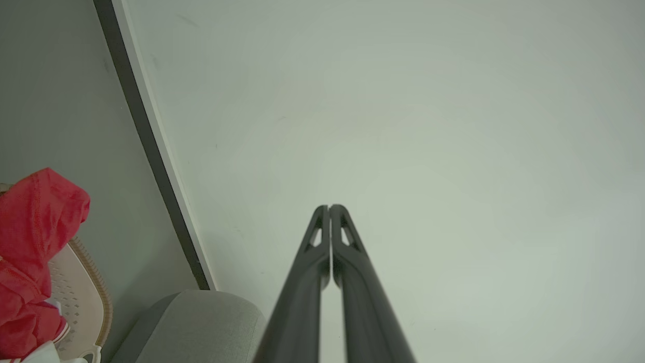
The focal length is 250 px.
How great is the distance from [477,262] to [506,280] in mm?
161

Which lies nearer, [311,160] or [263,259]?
[311,160]

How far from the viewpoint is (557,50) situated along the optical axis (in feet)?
1.727

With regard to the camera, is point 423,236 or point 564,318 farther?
point 564,318

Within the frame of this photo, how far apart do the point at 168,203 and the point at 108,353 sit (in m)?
0.396

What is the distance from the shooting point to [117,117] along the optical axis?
0.591 meters

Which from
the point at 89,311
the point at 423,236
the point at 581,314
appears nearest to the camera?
the point at 89,311

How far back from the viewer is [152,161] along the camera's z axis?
0.694m

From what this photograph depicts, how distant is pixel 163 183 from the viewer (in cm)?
72.8

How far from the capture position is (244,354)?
54.3 cm

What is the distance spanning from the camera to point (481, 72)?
560mm

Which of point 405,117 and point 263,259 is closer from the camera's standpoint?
point 405,117

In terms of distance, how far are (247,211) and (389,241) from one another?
1.513 ft

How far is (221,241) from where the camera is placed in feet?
2.764

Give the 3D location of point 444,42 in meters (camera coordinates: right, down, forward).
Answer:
(0.259, -0.294, 0.538)

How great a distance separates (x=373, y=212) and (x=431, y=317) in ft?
1.962

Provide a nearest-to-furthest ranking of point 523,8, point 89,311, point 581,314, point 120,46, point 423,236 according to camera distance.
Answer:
point 89,311 → point 523,8 → point 120,46 → point 423,236 → point 581,314

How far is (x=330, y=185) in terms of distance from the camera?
722 millimetres

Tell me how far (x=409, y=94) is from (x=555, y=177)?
0.481 metres

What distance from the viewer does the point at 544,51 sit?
1.739 feet

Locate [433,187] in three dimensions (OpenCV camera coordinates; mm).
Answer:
(313, 16, 710)

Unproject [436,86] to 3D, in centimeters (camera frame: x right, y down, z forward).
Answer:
(26.0, -21.7, 58.1)

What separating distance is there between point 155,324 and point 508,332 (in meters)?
1.320
